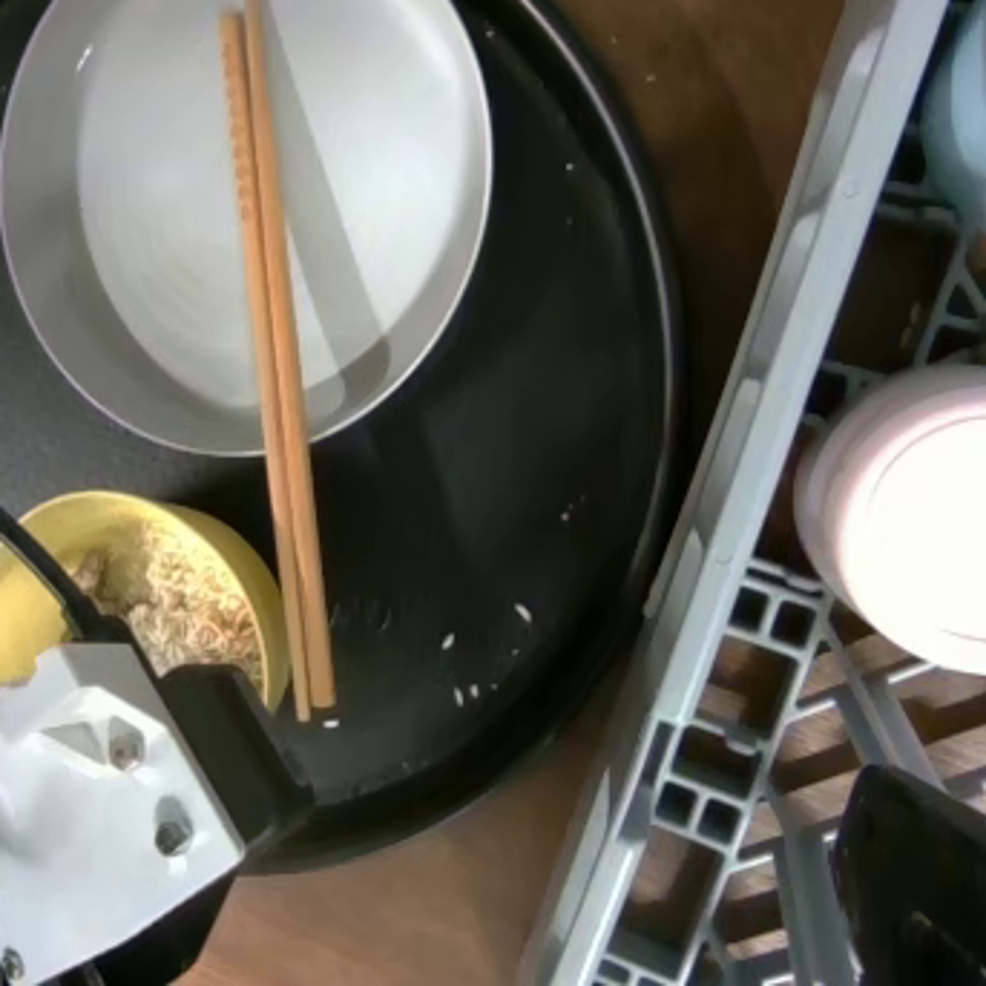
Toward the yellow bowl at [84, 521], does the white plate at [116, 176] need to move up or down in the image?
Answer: down
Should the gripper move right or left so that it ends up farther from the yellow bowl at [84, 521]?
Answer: right
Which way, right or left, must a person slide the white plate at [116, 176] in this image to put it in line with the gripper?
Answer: right
